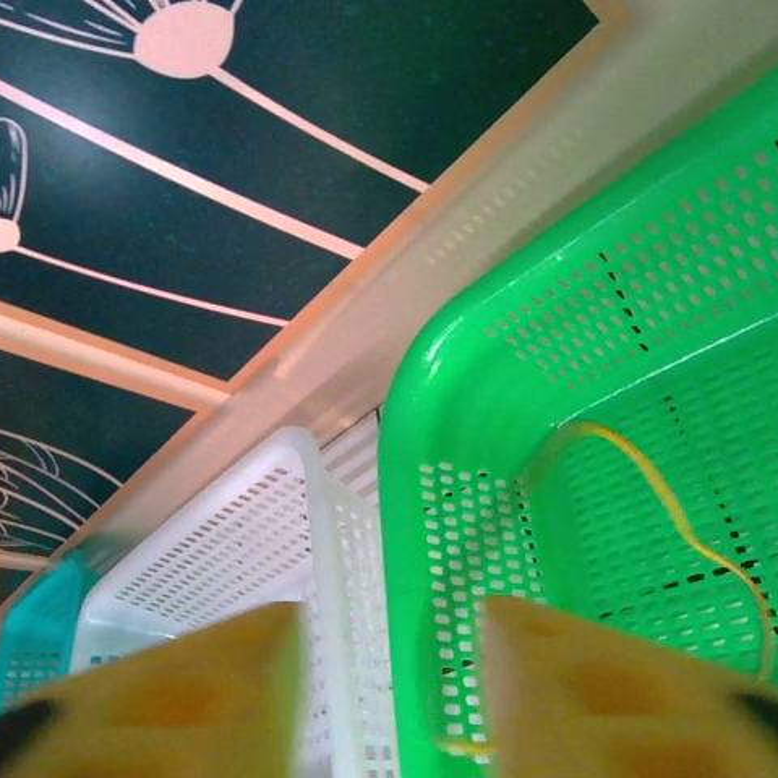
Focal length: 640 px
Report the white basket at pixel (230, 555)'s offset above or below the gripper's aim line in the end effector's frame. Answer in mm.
255 mm down
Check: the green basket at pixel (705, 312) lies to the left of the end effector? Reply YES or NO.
NO
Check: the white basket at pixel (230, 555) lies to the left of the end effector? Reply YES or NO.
YES
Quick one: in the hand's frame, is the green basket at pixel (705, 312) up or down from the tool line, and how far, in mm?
22 mm down
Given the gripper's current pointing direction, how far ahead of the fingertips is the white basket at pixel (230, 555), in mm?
~315 mm
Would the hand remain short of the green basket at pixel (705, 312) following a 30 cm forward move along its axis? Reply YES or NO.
NO
